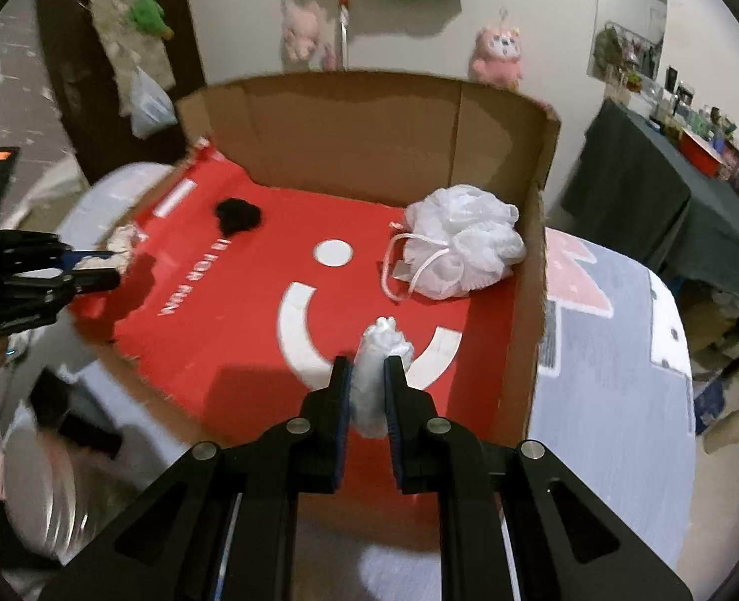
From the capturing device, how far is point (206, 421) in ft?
0.577

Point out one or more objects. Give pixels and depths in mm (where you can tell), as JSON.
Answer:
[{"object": "open cardboard box", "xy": [368, 120], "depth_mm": 234}, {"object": "white mesh bath pouf", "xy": [462, 242]}]

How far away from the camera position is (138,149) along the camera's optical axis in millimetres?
963

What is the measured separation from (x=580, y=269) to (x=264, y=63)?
148.8cm

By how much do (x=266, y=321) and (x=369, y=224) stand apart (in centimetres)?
13.4

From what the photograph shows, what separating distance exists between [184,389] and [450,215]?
0.755ft

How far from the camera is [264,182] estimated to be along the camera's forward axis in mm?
335

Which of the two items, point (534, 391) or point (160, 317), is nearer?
point (534, 391)

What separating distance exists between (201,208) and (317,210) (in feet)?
0.432

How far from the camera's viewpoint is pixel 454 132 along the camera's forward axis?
215mm

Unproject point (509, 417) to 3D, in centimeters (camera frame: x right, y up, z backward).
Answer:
(6.7, -5.7, -12.9)

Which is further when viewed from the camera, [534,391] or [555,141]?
[555,141]

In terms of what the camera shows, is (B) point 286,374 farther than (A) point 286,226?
No

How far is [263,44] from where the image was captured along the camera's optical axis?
955 mm

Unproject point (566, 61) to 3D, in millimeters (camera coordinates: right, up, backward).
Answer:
(699, 819, -650)

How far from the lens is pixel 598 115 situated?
0.738m

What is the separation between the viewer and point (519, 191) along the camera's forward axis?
0.749 feet

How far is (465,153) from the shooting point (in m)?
0.223
